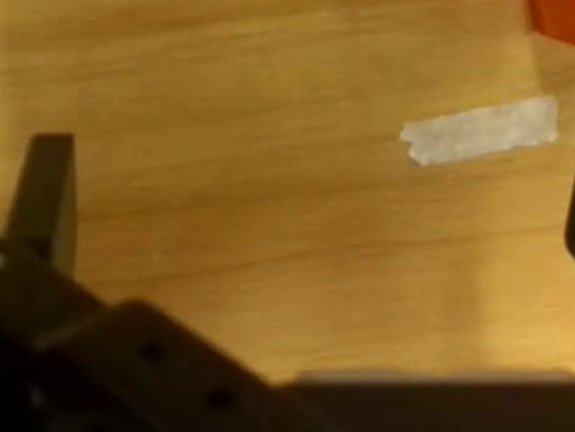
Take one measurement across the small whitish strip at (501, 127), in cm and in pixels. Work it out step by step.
Actual size ~ 3.9 cm
Edge pixels: (411, 145), (556, 117)
Apparent size = sqrt((556 - 411)**2 + (145 - 117)**2) = 148 px
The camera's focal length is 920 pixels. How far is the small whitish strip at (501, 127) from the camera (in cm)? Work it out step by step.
Depth = focal length * actual size / apparent size = 920 * 3.9 / 148 = 24.2 cm
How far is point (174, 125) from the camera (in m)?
0.25
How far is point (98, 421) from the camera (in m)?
0.09
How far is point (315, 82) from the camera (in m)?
0.24
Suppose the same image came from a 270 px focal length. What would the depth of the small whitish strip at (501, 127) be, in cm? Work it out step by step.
Depth = focal length * actual size / apparent size = 270 * 3.9 / 148 = 7.1 cm
